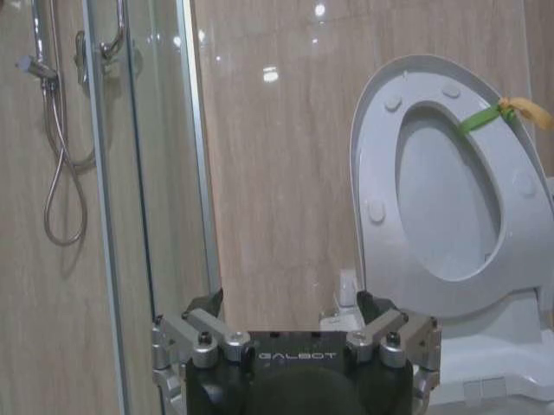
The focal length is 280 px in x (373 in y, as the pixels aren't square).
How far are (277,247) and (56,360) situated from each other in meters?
0.812

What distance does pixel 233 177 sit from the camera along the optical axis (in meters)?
0.952

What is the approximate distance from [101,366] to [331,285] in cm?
80.6

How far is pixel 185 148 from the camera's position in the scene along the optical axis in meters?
0.830

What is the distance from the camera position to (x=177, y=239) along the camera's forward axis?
2.384 feet

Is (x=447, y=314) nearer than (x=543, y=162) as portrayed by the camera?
Yes

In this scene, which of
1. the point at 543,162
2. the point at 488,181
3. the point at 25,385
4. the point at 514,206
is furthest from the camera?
the point at 25,385

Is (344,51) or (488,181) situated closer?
(488,181)

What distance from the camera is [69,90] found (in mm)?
968

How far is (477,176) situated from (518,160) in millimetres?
75

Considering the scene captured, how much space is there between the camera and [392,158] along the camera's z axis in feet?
2.020

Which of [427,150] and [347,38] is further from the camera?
[347,38]

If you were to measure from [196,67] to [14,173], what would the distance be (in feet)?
2.320

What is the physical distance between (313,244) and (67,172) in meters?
0.869

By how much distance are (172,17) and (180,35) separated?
0.157 feet

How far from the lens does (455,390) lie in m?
0.523

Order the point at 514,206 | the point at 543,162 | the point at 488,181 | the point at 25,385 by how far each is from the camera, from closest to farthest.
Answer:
the point at 514,206 → the point at 488,181 → the point at 543,162 → the point at 25,385

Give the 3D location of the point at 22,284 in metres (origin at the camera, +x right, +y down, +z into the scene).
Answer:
(-0.883, 0.189, 0.974)

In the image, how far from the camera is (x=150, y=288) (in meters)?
0.527

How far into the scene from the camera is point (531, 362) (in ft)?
1.745

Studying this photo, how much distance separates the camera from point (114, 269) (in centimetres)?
48.7

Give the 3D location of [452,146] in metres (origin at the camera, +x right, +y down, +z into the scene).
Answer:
(0.411, -0.116, 0.650)

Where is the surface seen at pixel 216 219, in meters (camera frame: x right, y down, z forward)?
(-0.206, 0.017, 0.955)
